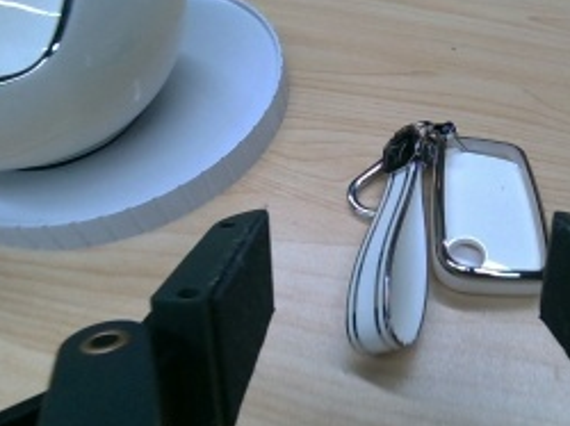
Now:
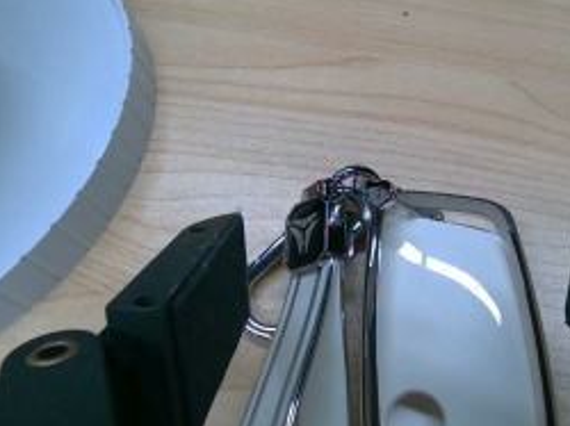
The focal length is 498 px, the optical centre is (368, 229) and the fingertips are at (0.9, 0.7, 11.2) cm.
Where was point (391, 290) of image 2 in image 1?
[450, 188]
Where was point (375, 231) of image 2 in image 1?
[440, 155]
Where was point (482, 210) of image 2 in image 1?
[506, 150]
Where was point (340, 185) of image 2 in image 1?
[420, 128]
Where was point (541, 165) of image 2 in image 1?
[543, 135]
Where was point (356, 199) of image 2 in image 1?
[430, 134]
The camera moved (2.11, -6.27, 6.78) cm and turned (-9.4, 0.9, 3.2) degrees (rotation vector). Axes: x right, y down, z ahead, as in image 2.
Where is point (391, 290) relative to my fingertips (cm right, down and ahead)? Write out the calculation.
Match in image 1: (450, 188)
Lens distortion: small
With the camera's turn undone = (450, 188) rotated by (9.4, -0.9, -3.2) degrees = (439, 100)
Shift in y = 100 - 290 = -190 px
Pixels from centre = 100 - 229 = -129 px
Depth = (focal length × move down - pixels from centre × move ahead) / shift = (498 × (-6.27) - (-129) × 6.78) / (-190) = (-3122.46 - (-874.62)) / (-190) = -2247.84 / (-190) = 11.8 cm
Right of the camera = (x - centre x) × depth / focal length = (391 - 368) × 11.8 / 498 = 0.5 cm
Down from the camera = (y - centre y) × depth / focal length = (290 - 229) × 11.8 / 498 = 1.4 cm
From the fingertips = (right, down, depth) - fingertips = (0.5, 1.4, 11.8) - (0.9, 0.7, 11.2) = (-0.4, 0.7, 0.6) cm
Between the fingers? yes
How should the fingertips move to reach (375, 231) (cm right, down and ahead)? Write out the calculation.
Match in image 1: (440, 155)
Lens distortion: small
With the camera's turn undone = (440, 155) rotated by (9.4, -0.9, -3.2) degrees = (428, 65)
Shift in y = 65 - 231 = -166 px
Pixels from centre = 65 - 229 = -164 px
Depth = (focal length × move down - pixels from centre × move ahead) / shift = (498 × (-6.27) - (-164) × 6.78) / (-166) = (-3122.46 - (-1111.92)) / (-166) = -2010.54 / (-166) = 12.1 cm
Right of the camera = (x - centre x) × depth / focal length = (375 - 368) × 12.1 / 498 = 0.2 cm
Down from the camera = (y - centre y) × depth / focal length = (231 - 229) × 12.1 / 498 = 0.0 cm
From the fingertips = (right, down, depth) - fingertips = (0.2, 0.0, 12.1) - (0.9, 0.7, 11.2) = (-0.7, -0.7, 0.9) cm
Between the fingers? maybe
